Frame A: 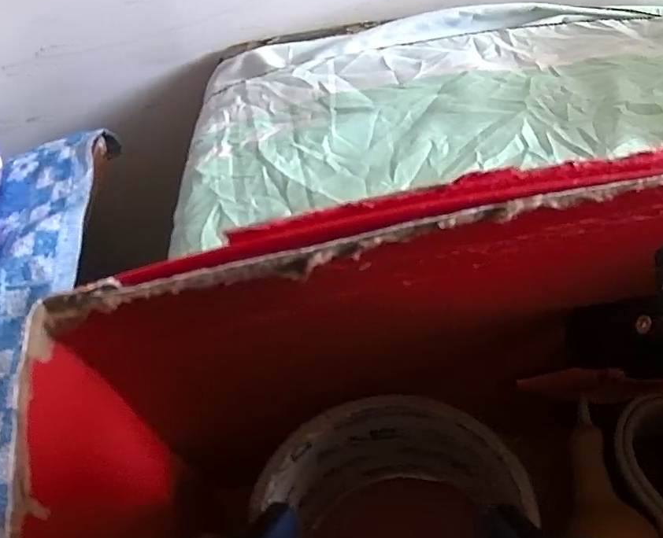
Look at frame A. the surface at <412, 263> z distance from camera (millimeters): 134
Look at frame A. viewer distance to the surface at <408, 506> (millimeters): 203
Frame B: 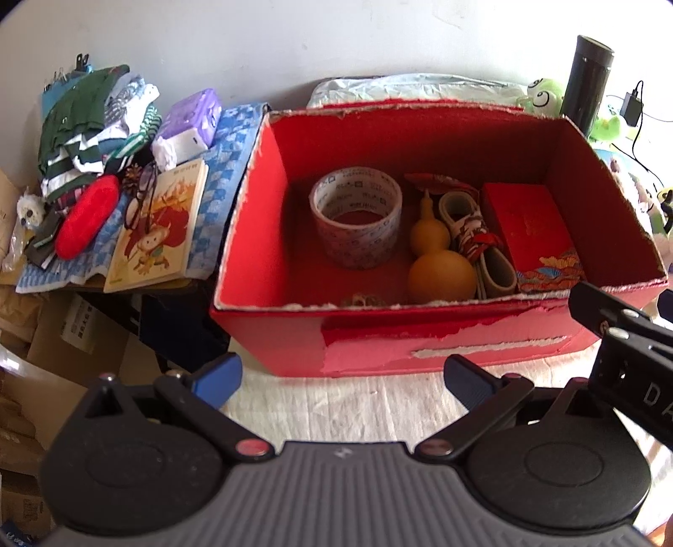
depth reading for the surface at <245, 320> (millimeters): 149
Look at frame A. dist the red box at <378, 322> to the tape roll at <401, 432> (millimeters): 52
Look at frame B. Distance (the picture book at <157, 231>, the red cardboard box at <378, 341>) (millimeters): 346
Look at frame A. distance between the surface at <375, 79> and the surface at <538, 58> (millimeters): 124
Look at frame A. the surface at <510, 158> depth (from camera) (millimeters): 330
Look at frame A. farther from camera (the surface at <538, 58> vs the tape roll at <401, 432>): surface at <538, 58>
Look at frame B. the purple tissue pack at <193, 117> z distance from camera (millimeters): 421
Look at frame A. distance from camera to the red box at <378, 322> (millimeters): 151
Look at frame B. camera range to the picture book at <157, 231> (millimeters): 360
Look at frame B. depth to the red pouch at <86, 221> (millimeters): 356
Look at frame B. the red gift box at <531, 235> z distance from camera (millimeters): 252
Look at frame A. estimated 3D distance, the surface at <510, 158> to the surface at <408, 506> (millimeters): 214
